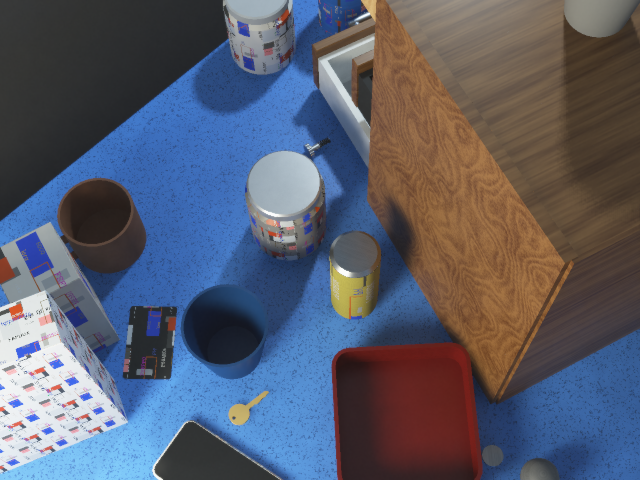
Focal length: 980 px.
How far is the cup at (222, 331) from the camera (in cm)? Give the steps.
True size ≈ 9.4 cm
Edge pixels: (213, 371), (234, 285)
Apparent size = sqrt((234 - 213)^2 + (371 - 285)^2) = 89 px
Distance from the camera = focal length * true size / apparent size = 980 * 9.4 / 89 = 103.5 cm
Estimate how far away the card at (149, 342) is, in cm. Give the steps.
True size ≈ 8.4 cm
Edge pixels: (146, 378), (153, 306)
Apparent size = sqrt((153 - 146)^2 + (378 - 306)^2) = 72 px
Distance from the camera = focal length * true size / apparent size = 980 * 8.4 / 72 = 114.3 cm
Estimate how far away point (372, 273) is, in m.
1.002
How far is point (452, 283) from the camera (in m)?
0.999
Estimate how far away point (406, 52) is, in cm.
82.0
